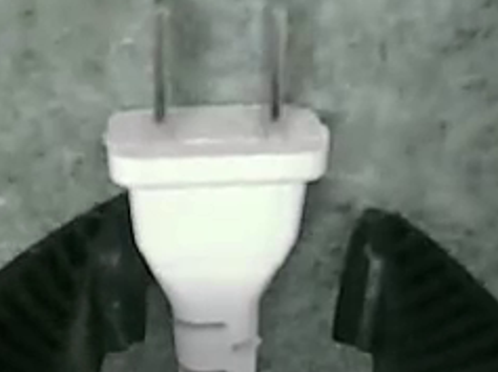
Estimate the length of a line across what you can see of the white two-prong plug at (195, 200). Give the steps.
Physical size ≈ 2.3 cm
Edge pixels: (113, 174), (297, 233)
Size in the image = √((297 - 113)² + (233 - 174)²) = 193 px
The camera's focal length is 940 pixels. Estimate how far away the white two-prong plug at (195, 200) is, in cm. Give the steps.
Distance from the camera = focal length · physical size / size in the image = 940 · 2.3 / 193 = 11.2 cm
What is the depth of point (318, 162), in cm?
10.9
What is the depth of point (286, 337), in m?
0.126
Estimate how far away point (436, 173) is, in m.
0.118
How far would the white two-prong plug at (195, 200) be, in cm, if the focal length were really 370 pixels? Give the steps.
Distance from the camera = focal length · physical size / size in the image = 370 · 2.3 / 193 = 4.4 cm
